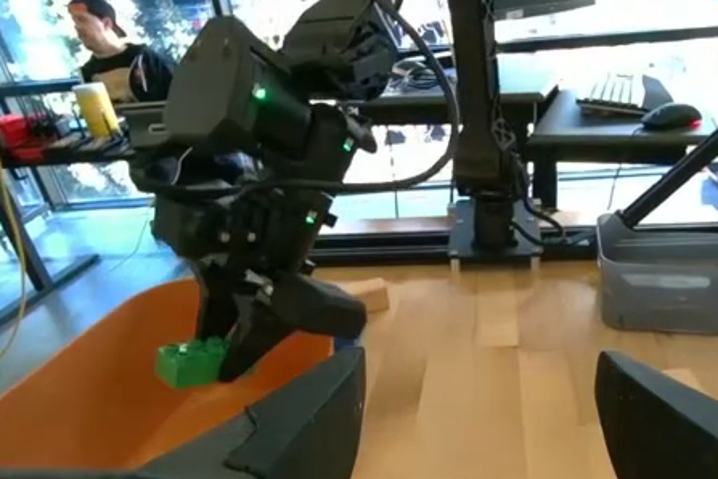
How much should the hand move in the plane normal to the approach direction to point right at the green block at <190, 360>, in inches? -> 7.3 inches left, 4.9 inches down
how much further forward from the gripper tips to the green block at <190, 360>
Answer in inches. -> 9.1 inches
